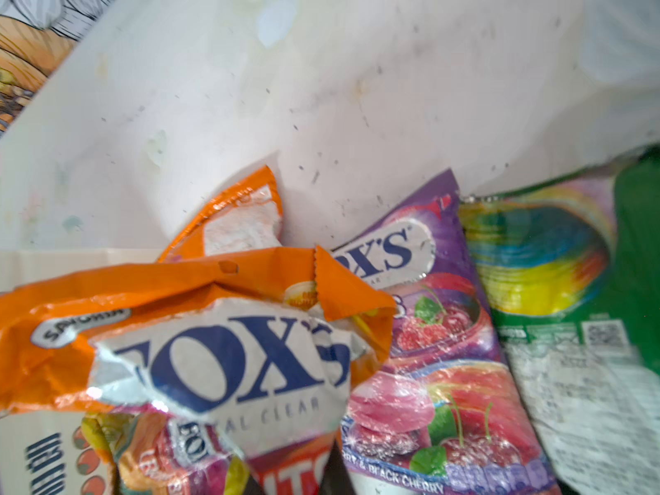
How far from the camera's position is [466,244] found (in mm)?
150

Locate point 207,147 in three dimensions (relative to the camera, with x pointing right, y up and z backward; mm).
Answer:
(-111, 84, -242)

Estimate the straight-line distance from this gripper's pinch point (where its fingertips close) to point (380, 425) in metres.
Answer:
0.09

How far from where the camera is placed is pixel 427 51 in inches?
7.03

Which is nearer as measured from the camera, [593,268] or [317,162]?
[593,268]

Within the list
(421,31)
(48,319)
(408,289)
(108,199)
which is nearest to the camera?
(48,319)

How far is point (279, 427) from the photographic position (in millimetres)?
59

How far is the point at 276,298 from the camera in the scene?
80 mm

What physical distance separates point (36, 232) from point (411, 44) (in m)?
0.53

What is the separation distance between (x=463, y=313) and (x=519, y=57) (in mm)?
129

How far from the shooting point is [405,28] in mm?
183

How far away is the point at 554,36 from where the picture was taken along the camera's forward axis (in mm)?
158

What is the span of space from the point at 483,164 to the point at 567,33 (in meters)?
0.06

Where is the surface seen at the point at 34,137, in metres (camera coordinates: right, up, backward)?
(-0.434, 0.152, -0.365)

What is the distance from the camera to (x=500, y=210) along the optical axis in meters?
0.15

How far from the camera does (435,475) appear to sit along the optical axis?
142 mm

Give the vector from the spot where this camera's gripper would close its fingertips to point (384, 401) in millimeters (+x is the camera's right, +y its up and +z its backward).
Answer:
(42, -26, -65)

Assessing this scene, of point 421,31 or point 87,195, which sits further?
point 87,195

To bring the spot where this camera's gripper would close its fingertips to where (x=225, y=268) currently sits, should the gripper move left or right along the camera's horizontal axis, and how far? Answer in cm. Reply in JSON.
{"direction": "left", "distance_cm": 1.8}

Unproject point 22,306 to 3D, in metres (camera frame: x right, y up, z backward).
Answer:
(-0.071, -0.013, -0.056)

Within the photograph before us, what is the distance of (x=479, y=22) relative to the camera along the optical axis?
17.0cm

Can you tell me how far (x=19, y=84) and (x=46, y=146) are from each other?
11.8 centimetres

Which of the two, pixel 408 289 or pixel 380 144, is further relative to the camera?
pixel 380 144

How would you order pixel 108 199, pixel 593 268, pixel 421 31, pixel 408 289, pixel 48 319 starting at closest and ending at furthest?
pixel 48 319 → pixel 593 268 → pixel 408 289 → pixel 421 31 → pixel 108 199

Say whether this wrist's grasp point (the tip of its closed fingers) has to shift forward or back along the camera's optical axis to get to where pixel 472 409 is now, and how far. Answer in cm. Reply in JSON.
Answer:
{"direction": "forward", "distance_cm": 4.7}

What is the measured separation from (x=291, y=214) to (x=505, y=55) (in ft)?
0.49

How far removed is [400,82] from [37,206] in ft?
1.67
